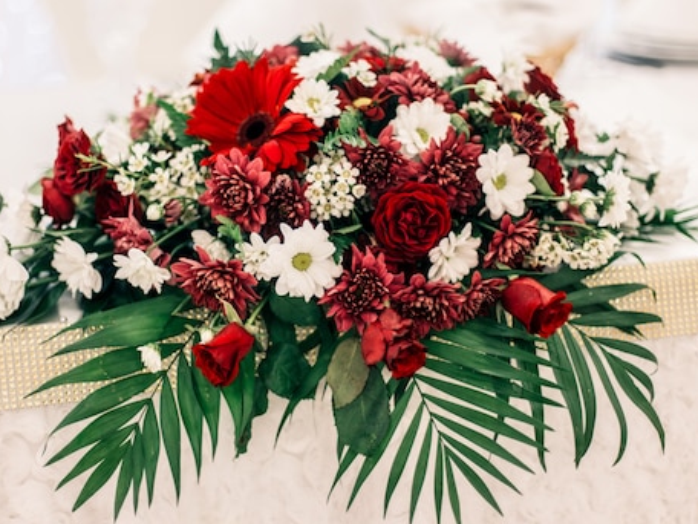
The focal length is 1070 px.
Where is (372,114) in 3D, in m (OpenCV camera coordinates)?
(0.02, -0.12, 0.90)

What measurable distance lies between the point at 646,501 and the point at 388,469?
264mm

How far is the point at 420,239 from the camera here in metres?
0.83

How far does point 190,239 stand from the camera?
941 millimetres

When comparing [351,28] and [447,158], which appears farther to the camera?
[351,28]

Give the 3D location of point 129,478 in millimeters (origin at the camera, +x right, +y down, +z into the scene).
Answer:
(-173, 171, 844)

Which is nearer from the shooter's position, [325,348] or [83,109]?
[325,348]

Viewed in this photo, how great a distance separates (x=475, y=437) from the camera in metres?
0.86

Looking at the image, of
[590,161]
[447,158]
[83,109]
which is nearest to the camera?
[447,158]

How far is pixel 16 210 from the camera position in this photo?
3.16 ft

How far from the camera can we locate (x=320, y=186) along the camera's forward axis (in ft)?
2.79

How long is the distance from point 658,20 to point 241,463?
1.34 meters

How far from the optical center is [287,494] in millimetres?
967

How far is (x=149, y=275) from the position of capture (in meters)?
0.86

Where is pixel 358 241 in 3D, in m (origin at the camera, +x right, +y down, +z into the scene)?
(0.01, -0.02, 0.88)

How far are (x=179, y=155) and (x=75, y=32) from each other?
175cm

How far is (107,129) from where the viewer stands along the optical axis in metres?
1.06

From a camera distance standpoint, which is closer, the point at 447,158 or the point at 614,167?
the point at 447,158

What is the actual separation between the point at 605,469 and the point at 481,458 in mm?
235

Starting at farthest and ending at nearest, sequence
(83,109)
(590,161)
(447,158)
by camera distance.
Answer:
1. (83,109)
2. (590,161)
3. (447,158)

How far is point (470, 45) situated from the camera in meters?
1.64

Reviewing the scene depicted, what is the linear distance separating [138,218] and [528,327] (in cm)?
35

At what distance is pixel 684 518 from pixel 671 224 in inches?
11.6
